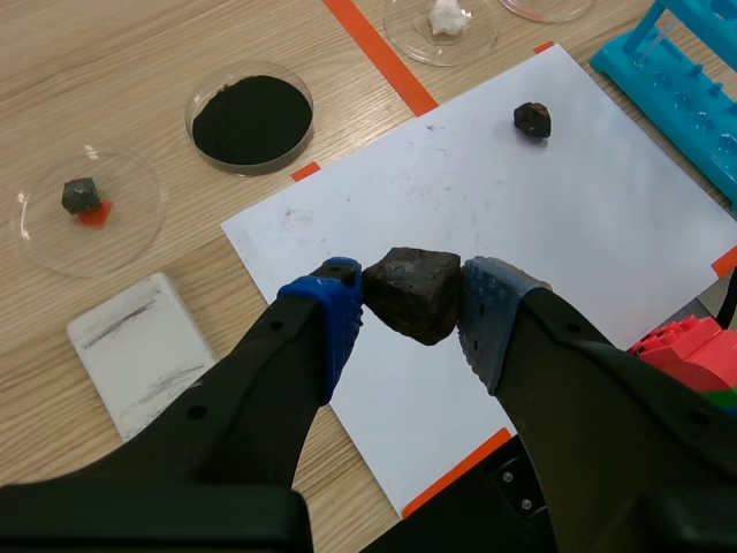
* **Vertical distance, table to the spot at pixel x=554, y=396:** 16.6 cm
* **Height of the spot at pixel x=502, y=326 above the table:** 15.1 cm
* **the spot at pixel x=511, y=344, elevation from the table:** 15.1 cm
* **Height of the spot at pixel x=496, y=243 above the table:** 0.0 cm
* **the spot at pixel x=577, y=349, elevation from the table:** 17.8 cm
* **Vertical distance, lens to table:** 27.0 cm
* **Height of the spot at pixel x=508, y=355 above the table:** 14.8 cm
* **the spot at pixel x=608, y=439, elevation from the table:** 18.2 cm
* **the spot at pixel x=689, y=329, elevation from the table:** 2.9 cm
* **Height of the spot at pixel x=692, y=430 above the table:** 19.8 cm
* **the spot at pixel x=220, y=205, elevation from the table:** 0.0 cm
